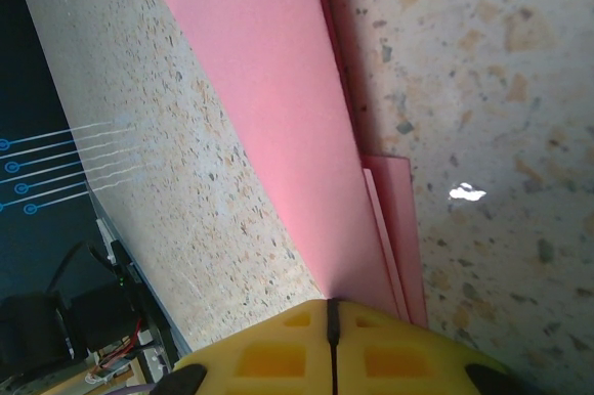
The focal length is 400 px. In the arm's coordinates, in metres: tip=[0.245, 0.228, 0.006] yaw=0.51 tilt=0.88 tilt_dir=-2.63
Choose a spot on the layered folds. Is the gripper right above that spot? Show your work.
Layered folds: pixel (277, 77)
Spot straight below the gripper: (349, 312)
Offset right in the picture ~ -0.019 m
Offset up in the picture ~ 0.053 m
Picture right, in the arm's axes = (cos(yaw), sin(yaw)) = (cos(0.51), sin(0.51)) = (0.873, 0.488)
Picture up, in the arm's axes = (-sin(yaw), cos(yaw)) = (-0.488, 0.873)
Move = offset right * picture right + offset up * picture up = -0.019 * (0.873, 0.488) + 0.053 * (-0.488, 0.873) = (-0.042, 0.037) m
New position = tip + move = (0.245, 0.228) + (-0.042, 0.037) = (0.203, 0.265) m
Length of the move = sqrt((-0.042)**2 + 0.037**2) = 0.056 m
Lined up (within 0.02 m)? 0.056 >= 0.02, so no
